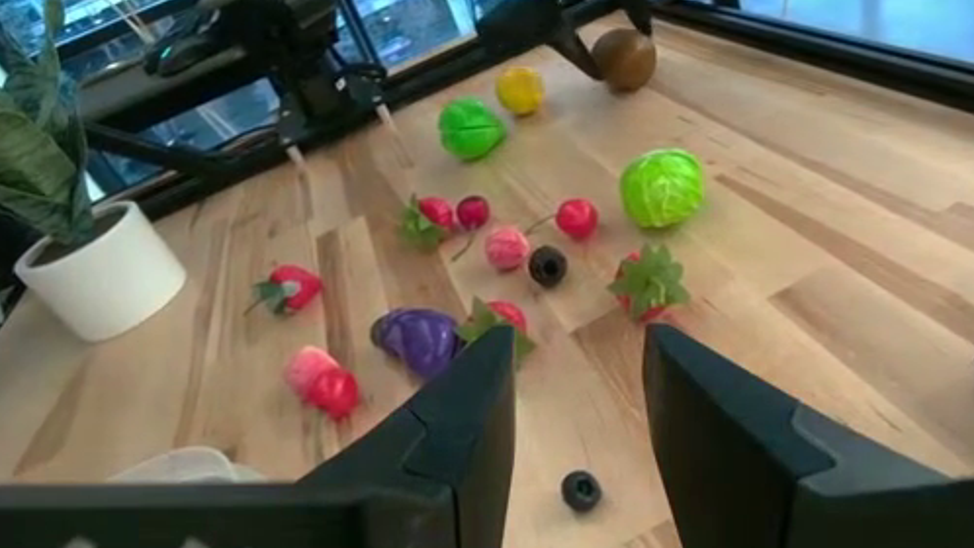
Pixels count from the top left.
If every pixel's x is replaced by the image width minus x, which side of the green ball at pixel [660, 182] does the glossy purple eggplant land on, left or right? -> Right
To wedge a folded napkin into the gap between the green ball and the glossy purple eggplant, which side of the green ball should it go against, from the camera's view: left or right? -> Left
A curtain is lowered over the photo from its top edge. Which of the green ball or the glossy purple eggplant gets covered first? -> The green ball
